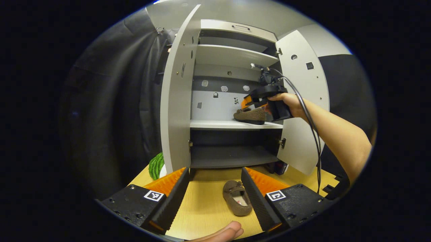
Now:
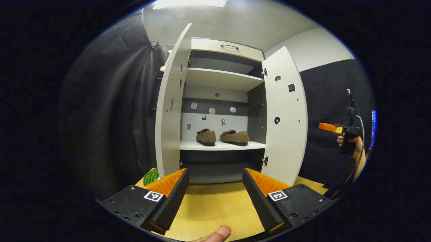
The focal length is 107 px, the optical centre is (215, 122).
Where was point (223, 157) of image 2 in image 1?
[237, 138]
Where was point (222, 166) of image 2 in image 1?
[235, 149]
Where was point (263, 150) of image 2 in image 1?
[280, 130]
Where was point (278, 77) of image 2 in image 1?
[295, 56]
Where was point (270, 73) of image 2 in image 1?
[286, 52]
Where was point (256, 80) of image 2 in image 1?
[270, 58]
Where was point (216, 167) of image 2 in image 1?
[228, 149]
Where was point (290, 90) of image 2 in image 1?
[308, 68]
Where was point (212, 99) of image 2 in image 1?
[224, 77]
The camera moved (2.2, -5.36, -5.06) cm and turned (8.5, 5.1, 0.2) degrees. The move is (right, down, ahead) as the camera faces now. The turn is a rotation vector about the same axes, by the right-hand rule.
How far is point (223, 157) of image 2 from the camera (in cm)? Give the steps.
Match in image 1: (237, 138)
Lens distortion: too large to triangulate
Depth by eye ~ 77.9 cm
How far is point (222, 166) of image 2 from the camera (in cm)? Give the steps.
Match in image 1: (235, 149)
Lens distortion: too large to triangulate
Depth by eye ~ 64.7 cm
